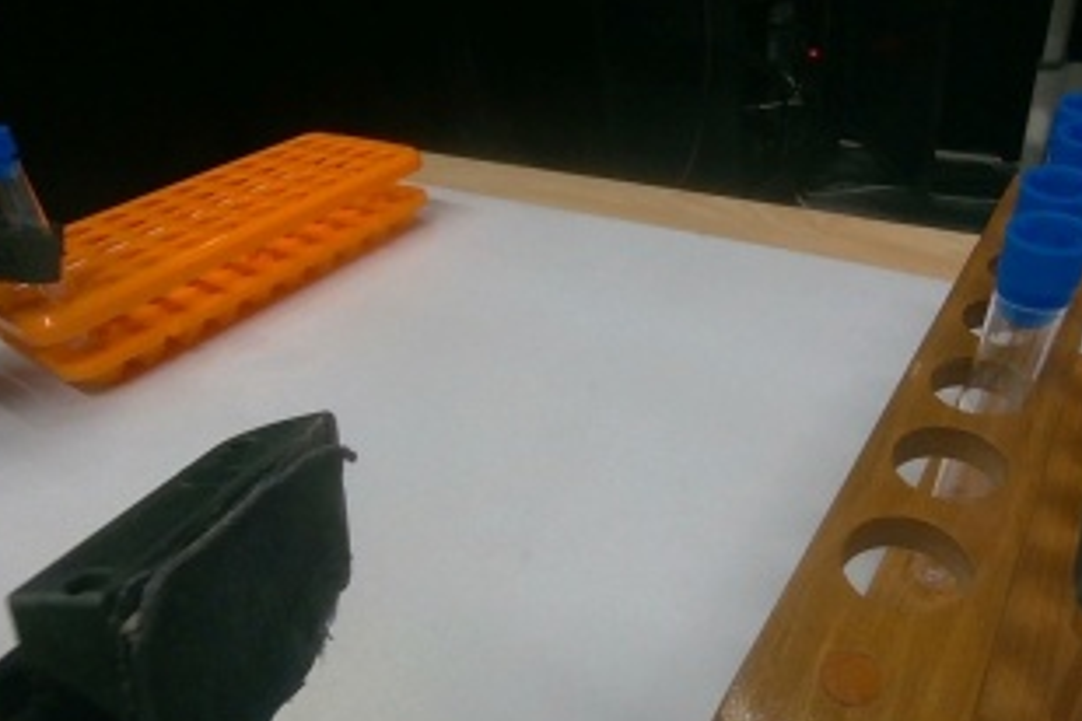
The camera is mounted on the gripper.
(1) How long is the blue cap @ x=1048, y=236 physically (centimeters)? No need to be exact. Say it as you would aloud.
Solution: two centimetres
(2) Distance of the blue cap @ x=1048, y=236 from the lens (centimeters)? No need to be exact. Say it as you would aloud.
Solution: fifteen centimetres
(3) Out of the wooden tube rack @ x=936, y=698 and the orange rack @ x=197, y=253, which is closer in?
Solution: the wooden tube rack
